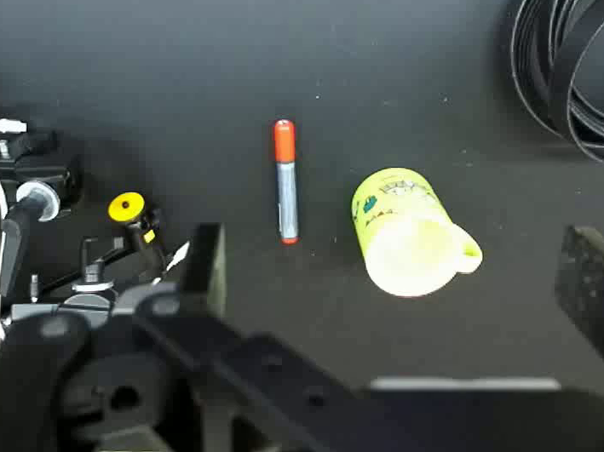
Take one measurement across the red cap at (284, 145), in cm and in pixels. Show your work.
Physical span ≈ 4.1 cm
Edge pixels: (284, 119), (284, 162)
Apparent span = 162 − 119 = 43 px
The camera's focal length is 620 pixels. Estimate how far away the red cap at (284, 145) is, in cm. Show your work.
Depth = focal length × physical span ÷ apparent span = 620 × 4.1 ÷ 43 = 59.1 cm
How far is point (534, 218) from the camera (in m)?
0.653
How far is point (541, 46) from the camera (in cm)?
52.3
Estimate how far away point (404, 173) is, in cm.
61.1
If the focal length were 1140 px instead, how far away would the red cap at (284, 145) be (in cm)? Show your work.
Depth = focal length × physical span ÷ apparent span = 1140 × 4.1 ÷ 43 = 108.7 cm
